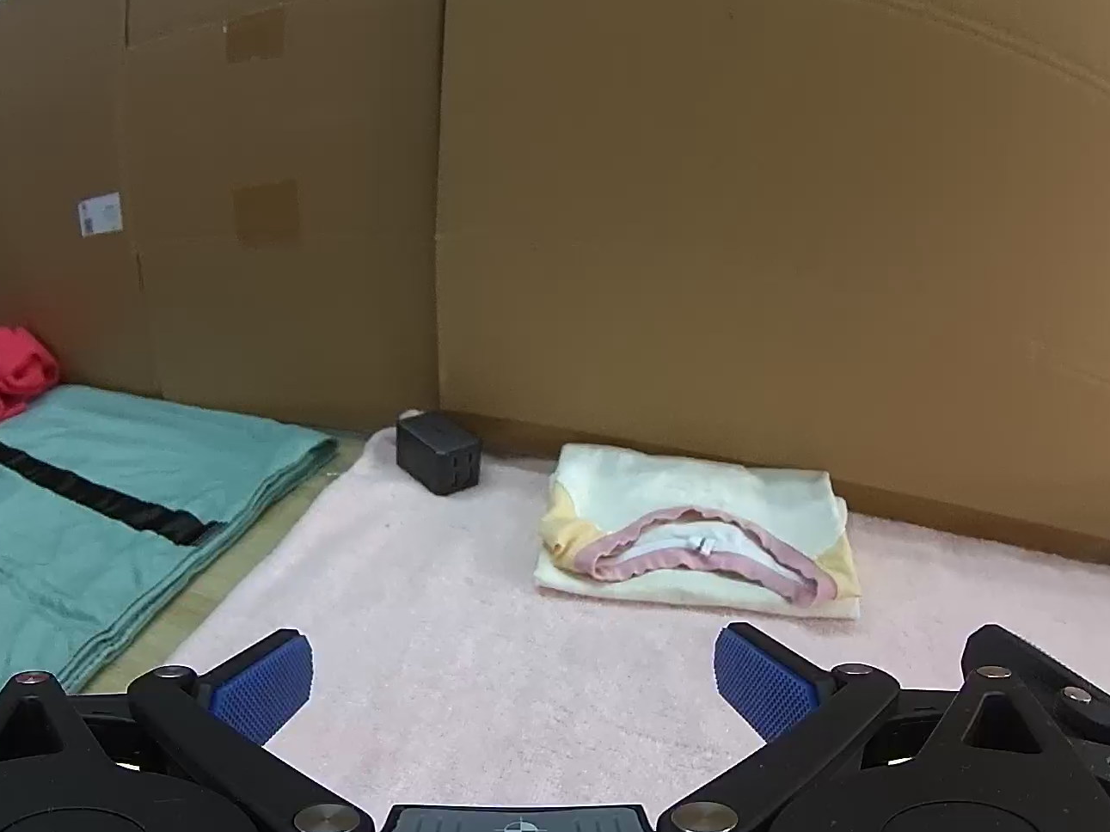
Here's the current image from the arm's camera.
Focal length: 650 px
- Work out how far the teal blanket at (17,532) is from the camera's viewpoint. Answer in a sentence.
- The picture puts the teal blanket at a depth of 40.2cm.
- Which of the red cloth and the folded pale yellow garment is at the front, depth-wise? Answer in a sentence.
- Of the folded pale yellow garment and the red cloth, the one nearer the lens is the folded pale yellow garment.
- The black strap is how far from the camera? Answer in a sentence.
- The black strap is at a depth of 45.3cm.
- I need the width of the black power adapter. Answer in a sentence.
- The black power adapter is roughly 6.7cm across.
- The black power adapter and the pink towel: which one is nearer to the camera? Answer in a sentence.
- In the comparison between the black power adapter and the pink towel, the closer to the camera is the pink towel.
